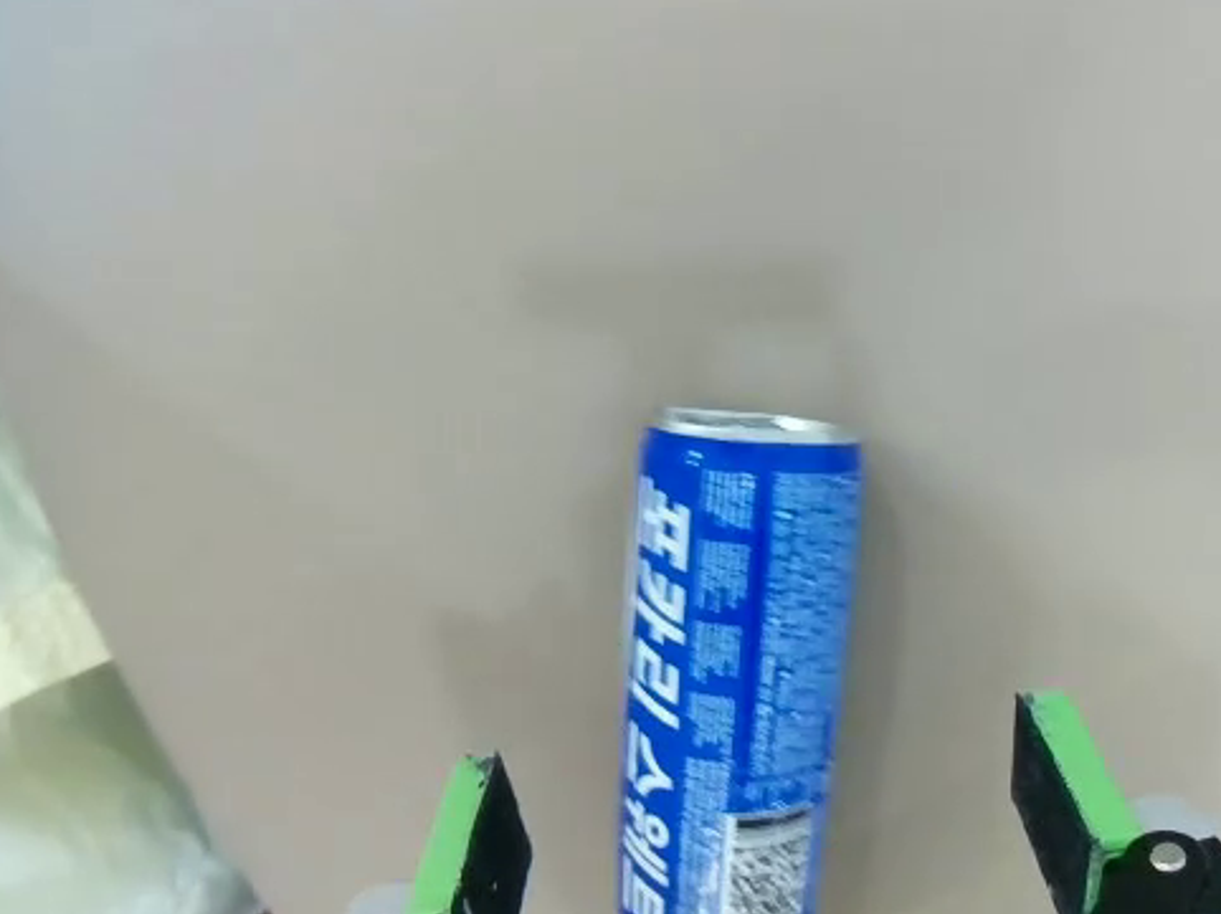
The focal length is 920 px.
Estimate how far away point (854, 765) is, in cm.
24.8
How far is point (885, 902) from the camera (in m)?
0.255
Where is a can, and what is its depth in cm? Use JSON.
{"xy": [740, 684], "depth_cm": 19.1}
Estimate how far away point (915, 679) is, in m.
0.243
